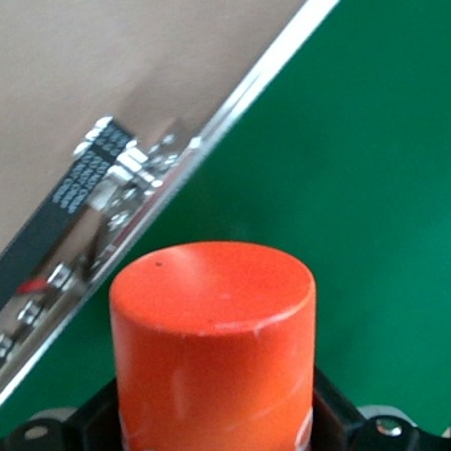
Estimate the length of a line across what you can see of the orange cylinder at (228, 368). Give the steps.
Actual size ≈ 4.1 cm
Opposite edges: (117, 368), (312, 368)
Size in pixels = 312 - 117 = 195 px
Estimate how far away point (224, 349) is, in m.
0.094
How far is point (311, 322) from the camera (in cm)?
10.9
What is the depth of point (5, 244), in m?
0.212
